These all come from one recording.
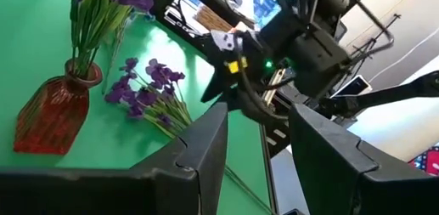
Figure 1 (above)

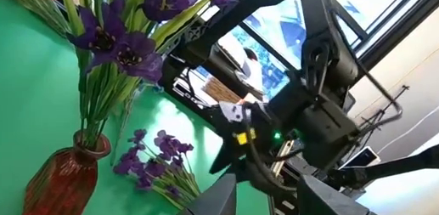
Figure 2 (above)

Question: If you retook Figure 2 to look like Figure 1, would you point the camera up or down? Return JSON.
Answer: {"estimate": "down"}

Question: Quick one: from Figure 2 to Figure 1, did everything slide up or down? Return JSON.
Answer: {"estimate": "up"}

